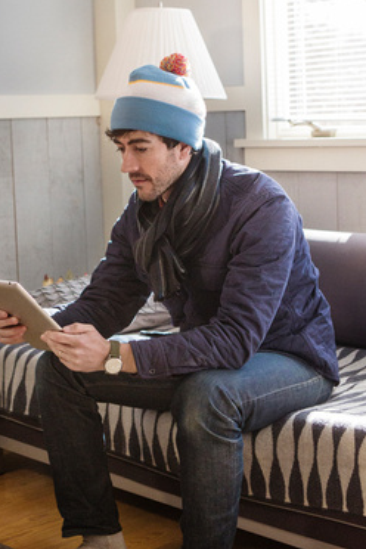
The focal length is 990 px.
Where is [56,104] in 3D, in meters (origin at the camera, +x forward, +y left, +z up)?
(4.08, 0.53, 0.71)

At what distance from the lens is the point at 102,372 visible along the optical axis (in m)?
2.30

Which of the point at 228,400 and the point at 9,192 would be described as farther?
the point at 9,192

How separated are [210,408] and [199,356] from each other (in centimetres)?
11

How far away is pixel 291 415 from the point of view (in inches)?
88.4

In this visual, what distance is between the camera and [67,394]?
2320mm

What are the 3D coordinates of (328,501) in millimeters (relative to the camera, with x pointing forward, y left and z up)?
(2144, -309, -481)

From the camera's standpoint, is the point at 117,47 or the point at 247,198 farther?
the point at 117,47

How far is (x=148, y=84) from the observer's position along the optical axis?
222cm

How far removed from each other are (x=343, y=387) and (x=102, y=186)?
6.66ft

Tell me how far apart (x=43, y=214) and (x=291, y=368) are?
2040mm

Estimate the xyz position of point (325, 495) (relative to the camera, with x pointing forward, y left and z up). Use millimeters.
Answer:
(2149, -304, -470)

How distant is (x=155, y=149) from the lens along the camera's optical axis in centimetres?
223

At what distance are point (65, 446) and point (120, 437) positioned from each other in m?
0.28

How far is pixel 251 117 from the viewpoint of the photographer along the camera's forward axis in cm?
379

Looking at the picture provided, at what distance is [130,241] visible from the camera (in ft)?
7.97

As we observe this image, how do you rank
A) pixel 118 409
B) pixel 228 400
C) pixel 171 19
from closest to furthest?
pixel 228 400
pixel 118 409
pixel 171 19

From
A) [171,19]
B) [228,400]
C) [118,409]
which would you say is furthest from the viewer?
[171,19]

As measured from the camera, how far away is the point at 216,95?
11.2 ft

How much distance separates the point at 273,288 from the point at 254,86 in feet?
5.79

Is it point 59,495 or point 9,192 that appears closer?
point 59,495

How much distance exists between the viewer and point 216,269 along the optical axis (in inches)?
90.0

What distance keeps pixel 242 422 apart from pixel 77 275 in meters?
2.18
